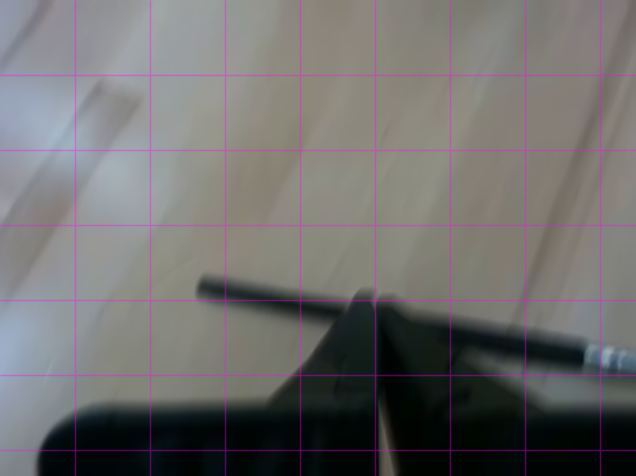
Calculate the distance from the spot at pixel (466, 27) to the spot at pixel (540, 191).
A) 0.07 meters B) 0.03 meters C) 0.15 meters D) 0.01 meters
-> A
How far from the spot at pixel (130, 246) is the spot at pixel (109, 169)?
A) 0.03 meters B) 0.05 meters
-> A
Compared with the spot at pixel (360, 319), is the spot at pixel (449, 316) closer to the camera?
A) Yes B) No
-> B
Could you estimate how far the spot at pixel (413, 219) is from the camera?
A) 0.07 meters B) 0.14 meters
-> B
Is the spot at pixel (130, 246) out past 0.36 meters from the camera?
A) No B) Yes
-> A
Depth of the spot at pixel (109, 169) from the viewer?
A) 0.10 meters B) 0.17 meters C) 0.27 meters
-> B
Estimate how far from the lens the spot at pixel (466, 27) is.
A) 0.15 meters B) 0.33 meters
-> A
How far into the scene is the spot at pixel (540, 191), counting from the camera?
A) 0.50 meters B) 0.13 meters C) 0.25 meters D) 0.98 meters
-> B
